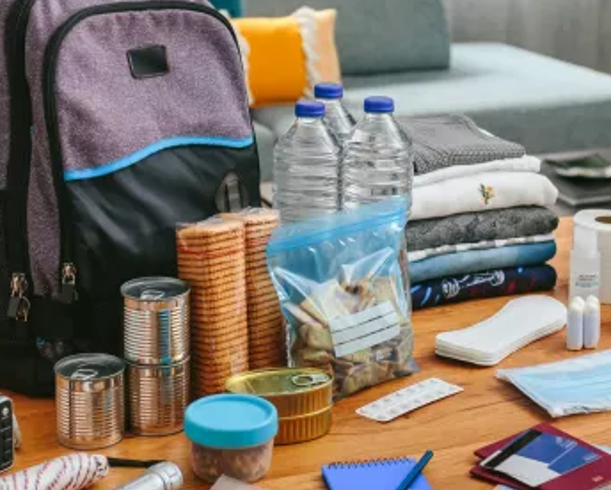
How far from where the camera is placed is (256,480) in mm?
1385

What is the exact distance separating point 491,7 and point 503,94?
1107 millimetres

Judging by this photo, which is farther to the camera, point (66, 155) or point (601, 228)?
point (601, 228)

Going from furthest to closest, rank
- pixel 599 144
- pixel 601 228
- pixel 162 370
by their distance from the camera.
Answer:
pixel 599 144, pixel 601 228, pixel 162 370

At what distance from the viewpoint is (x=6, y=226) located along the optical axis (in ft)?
5.05

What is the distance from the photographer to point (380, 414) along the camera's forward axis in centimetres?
152

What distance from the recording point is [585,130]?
4.12 m

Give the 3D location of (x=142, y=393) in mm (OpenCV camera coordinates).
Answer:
(-157, 143, 1458)

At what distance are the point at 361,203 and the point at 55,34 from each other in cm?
40

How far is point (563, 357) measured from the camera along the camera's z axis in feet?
5.50

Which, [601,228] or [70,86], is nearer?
[70,86]

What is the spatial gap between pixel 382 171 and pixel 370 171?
0.02m

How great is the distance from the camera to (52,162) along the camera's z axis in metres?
1.50

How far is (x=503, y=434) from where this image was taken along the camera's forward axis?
1.48 m

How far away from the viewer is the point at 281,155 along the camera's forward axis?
67.1 inches

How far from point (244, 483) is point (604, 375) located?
45 cm

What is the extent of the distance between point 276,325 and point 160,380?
16cm

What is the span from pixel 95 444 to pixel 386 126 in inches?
20.1

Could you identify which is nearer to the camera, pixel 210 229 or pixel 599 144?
pixel 210 229

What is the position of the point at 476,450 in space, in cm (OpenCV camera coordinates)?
(17, 20, 144)

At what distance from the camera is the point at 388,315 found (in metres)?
1.58

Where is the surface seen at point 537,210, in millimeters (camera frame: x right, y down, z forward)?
(292, -44, 1875)

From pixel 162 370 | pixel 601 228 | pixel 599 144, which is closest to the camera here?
pixel 162 370
